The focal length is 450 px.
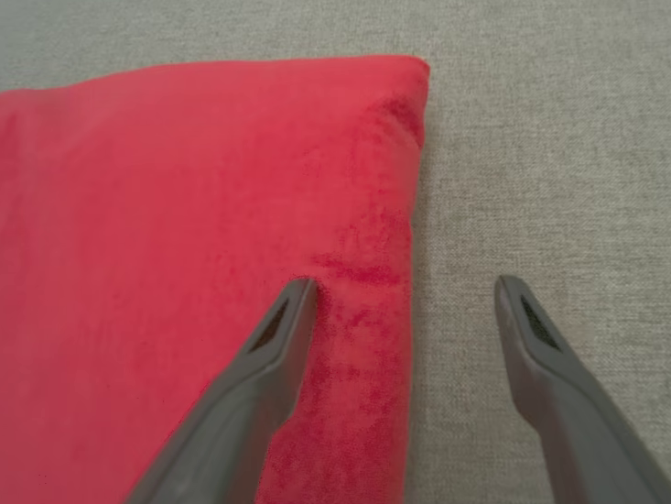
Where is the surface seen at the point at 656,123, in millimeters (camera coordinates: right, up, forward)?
(110, 45, 138)

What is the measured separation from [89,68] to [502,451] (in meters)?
0.263

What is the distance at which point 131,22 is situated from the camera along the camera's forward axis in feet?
0.876

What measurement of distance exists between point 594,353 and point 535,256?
3.4 cm

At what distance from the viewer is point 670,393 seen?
10.4 centimetres

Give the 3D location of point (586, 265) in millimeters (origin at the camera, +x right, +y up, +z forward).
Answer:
(76, -4, 125)

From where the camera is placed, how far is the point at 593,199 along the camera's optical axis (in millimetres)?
133

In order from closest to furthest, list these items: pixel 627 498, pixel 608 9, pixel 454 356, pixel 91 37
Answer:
pixel 627 498 → pixel 454 356 → pixel 608 9 → pixel 91 37

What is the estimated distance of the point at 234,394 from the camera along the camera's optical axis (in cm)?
8.0

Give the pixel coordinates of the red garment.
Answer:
[108, 279]

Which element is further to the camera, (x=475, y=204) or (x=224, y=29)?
(x=224, y=29)

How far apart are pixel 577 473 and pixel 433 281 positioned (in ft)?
0.275

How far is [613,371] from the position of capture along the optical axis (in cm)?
11.1

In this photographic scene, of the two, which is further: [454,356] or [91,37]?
[91,37]

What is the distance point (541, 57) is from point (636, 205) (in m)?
0.074

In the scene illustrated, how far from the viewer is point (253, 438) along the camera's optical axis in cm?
7.6

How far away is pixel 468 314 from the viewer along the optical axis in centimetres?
13.1

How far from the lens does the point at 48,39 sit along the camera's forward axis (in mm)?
283
